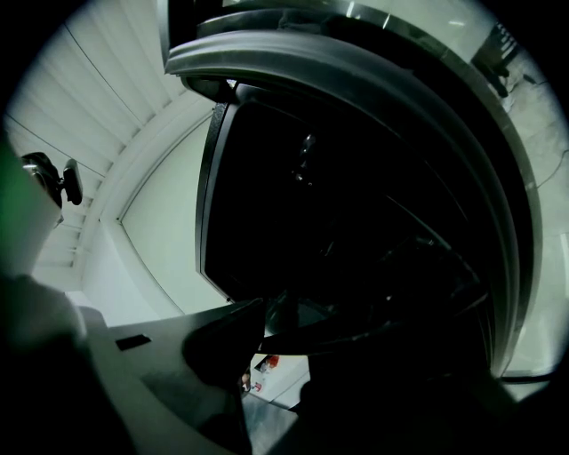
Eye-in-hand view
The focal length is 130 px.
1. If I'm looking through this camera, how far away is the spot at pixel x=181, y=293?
31.2 in
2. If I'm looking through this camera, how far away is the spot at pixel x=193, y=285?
30.9 in
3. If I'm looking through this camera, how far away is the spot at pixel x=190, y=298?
30.9 in
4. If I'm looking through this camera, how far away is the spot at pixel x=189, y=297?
31.0 in
